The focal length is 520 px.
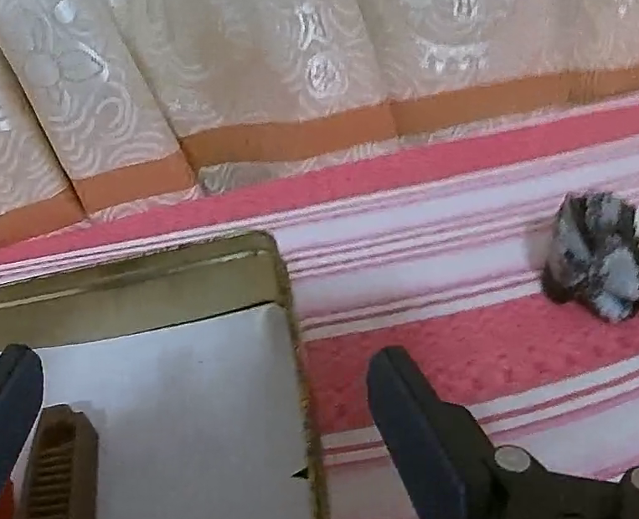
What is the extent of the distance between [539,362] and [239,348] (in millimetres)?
130

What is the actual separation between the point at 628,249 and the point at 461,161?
0.16m

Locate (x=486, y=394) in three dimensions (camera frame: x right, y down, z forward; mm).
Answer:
(68, 53, 193)

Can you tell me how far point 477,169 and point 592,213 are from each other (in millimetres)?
118

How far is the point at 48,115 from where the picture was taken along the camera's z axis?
306mm

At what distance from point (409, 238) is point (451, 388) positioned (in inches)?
4.21

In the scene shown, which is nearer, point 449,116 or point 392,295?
point 392,295

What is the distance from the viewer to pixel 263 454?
0.587 feet

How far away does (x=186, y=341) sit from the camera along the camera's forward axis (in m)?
0.23

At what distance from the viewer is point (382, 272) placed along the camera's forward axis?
268 millimetres

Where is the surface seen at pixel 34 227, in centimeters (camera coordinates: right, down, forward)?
(-22.2, -2.3, 36.1)

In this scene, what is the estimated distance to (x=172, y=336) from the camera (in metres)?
0.24

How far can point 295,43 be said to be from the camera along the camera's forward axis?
0.32m

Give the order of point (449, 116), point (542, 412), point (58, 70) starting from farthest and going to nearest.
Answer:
point (449, 116) → point (58, 70) → point (542, 412)

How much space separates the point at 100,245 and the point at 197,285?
150mm

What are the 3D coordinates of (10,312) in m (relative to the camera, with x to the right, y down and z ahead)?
(-0.157, 0.031, 0.231)

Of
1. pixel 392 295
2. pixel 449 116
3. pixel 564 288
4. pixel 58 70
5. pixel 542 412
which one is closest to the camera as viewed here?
pixel 542 412

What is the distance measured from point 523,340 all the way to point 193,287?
0.15 m

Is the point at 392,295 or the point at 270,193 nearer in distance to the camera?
the point at 392,295

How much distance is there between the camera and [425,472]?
8.8 cm

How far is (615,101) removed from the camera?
1.221 feet

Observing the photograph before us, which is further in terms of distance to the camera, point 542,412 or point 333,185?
point 333,185

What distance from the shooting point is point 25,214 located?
0.35m
